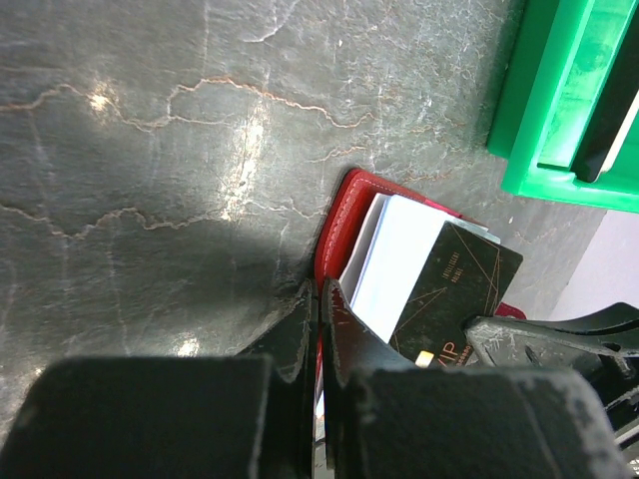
Estimate the real-world distance between the spot at x=406, y=335 and the spot at x=441, y=73. I need it in centimetres. Just the number.
12.7

What distance is the spot at x=519, y=90 from the camera at (centimetres)? Just the number.
18.3

Is the spot at x=499, y=35 or the spot at x=406, y=335 the nearer one?
spot at x=499, y=35

